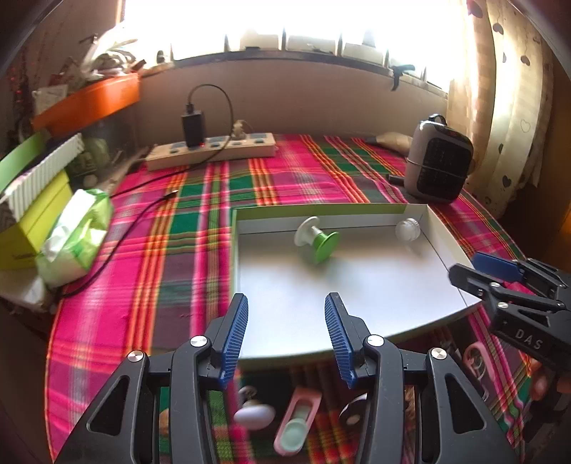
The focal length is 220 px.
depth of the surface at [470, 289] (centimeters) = 11.8
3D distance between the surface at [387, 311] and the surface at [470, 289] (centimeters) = 8.0
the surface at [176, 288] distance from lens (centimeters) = 18.6
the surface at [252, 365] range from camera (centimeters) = 12.8
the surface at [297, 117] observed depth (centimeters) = 49.1
